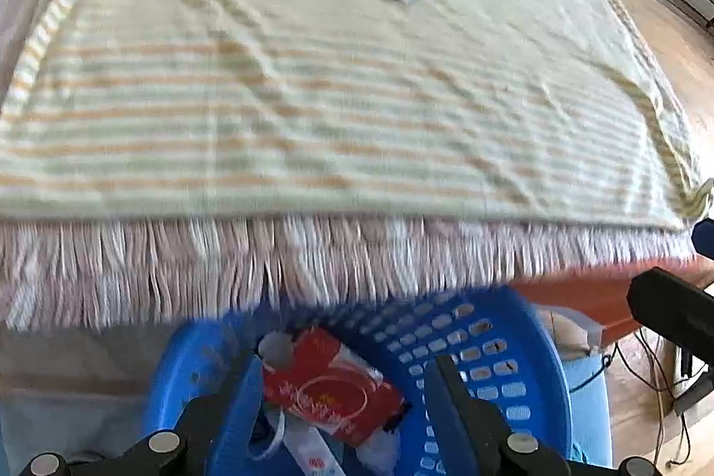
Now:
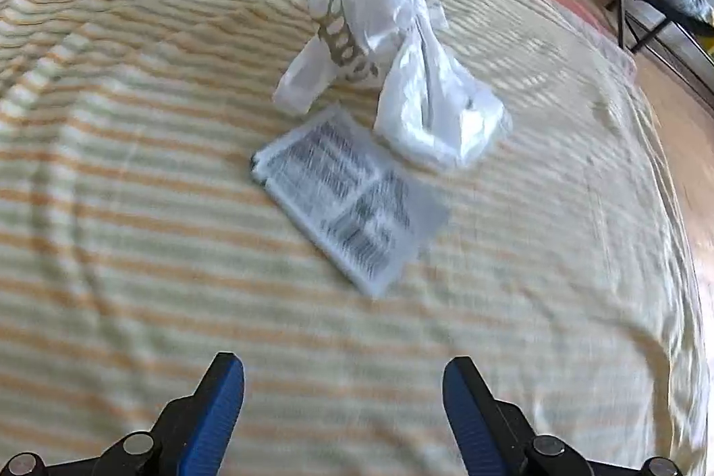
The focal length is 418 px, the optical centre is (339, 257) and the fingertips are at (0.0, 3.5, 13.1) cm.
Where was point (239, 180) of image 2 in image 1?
out of view
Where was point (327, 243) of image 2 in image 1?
out of view
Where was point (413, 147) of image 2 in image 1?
out of view
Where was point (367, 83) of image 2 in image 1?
out of view
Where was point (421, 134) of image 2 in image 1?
out of view
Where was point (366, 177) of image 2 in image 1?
out of view
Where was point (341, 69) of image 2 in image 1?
out of view
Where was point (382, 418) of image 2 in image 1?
[431, 62]
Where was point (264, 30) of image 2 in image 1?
out of view
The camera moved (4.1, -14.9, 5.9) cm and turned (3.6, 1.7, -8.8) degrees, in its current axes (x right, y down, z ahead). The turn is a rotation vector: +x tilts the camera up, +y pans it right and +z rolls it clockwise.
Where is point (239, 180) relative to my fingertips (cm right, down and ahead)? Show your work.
Same point in image 1: out of view, so can't triangulate
Depth by eye ≈ 16.7 cm
Right of the camera ≈ -4.1 cm
Down from the camera ≈ -3.2 cm
Offset = (right, down, depth) - fingertips = (-4.1, -3.2, 16.7) - (0.0, 3.5, 13.1) = (-4.1, -6.7, 3.6) cm
Between the fingers? no
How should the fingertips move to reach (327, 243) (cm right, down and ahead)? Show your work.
Same point in image 1: out of view, so can't triangulate
Depth by eye ≈ 17.1 cm
Right of the camera = (x - centre x) * depth / focal length = (327 - 339) * 17.1 / 418 = -0.5 cm
Down from the camera = (y - centre y) * depth / focal length = (243 - 257) * 17.1 / 418 = -0.6 cm
Offset = (right, down, depth) - fingertips = (-0.5, -0.6, 17.1) - (0.0, 3.5, 13.1) = (-0.5, -4.1, 4.0) cm
Between the fingers? no
